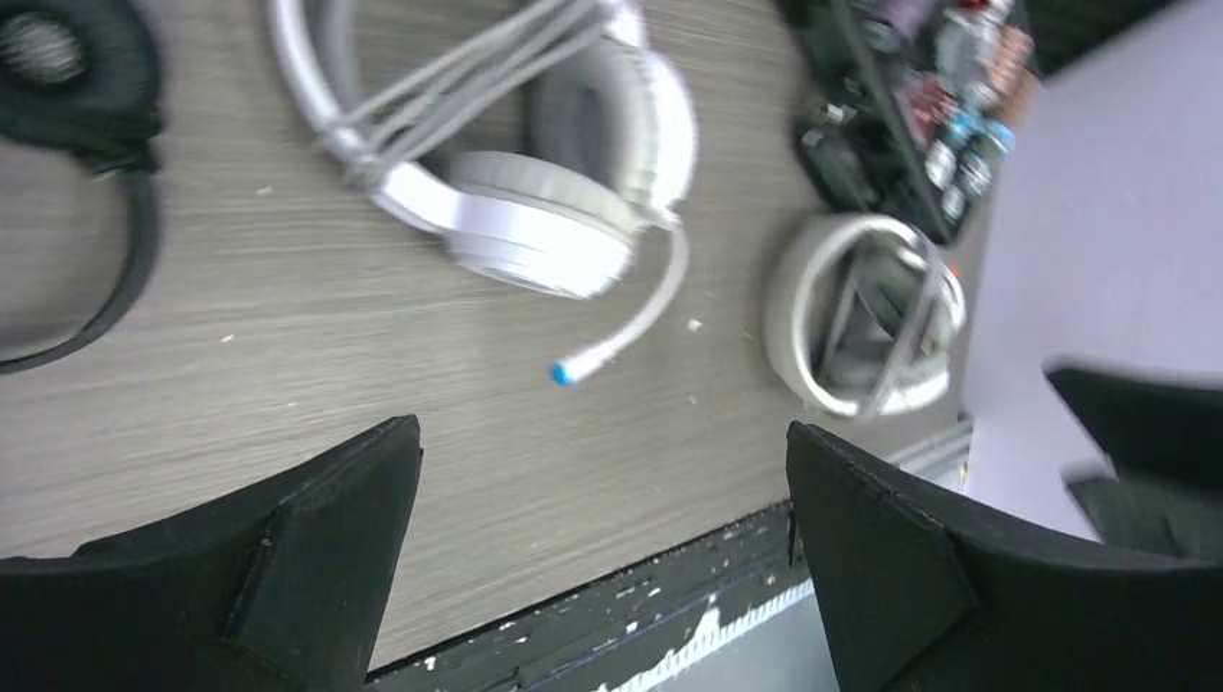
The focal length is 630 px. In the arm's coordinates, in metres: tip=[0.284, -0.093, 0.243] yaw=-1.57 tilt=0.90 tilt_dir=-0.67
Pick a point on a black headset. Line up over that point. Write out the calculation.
Black headset: at (78, 49)
Going straight down, the gripper lands at: (338, 310)
Error right in the image ≈ -0.089 m
Error up in the image ≈ 0.107 m
Image right, in the arm's axes = (cos(yaw), sin(yaw)) = (cos(-1.57), sin(-1.57)) = (0.001, -1.000)
Image up, in the arm's axes = (-sin(yaw), cos(yaw)) = (1.000, 0.001)
Move = error right × image right + error up × image up = -0.089 × (0.001, -1.000) + 0.107 × (1.000, 0.001) = (0.107, 0.089) m
Target = tip + move = (0.284, -0.093) + (0.107, 0.089) = (0.391, -0.004) m
Distance to move = √(0.107² + 0.089²) = 0.139 m
Lined up before moving (within 0.02 m)? 0.139 ≥ 0.02, so no
